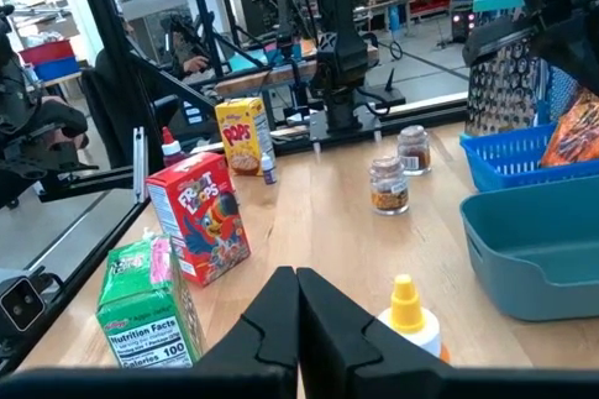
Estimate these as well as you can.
Query: Seen in this image, does the yellow-capped bottle lie right or left of the gripper? Answer in JSON.
Result: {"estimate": "right"}
Query: In the image, going from the packet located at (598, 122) to the teal basket located at (562, 236), is the direction up or down? Answer in JSON.
Result: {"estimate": "down"}
Query: What depth direction, closer to the camera or farther from it, takes the yellow-capped bottle to the packet? Answer in JSON.
Result: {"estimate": "farther"}
Query: in this photo, which way does the yellow-capped bottle have to slide to end up at the teal basket located at (562, 236): right or left? Answer in JSON.
Result: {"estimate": "right"}
